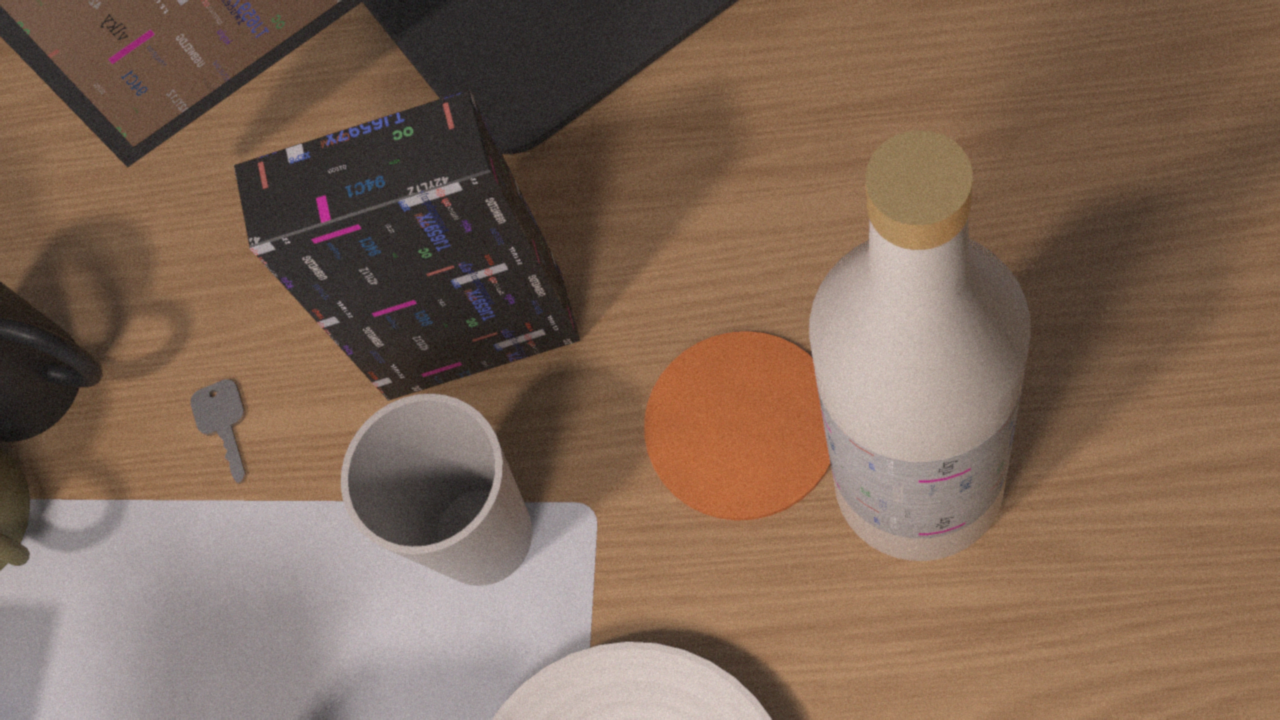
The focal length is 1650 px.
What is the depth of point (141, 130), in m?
0.77
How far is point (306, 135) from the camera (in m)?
0.86
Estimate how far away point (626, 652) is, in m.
0.71
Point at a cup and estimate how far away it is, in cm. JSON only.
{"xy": [437, 490], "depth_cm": 75.4}
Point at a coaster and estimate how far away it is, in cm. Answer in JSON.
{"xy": [738, 426], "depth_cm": 76.2}
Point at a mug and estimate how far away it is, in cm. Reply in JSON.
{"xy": [35, 372], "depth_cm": 78.9}
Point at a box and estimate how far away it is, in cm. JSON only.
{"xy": [409, 246], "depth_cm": 66.4}
